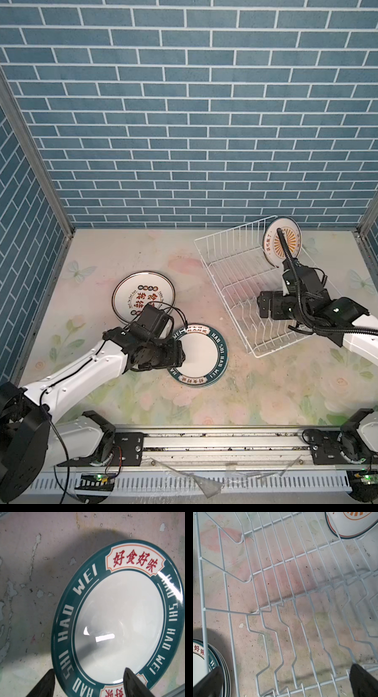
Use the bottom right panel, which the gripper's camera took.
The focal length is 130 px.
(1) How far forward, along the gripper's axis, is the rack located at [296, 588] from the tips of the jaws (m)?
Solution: 0.203
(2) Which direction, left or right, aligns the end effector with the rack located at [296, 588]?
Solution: right
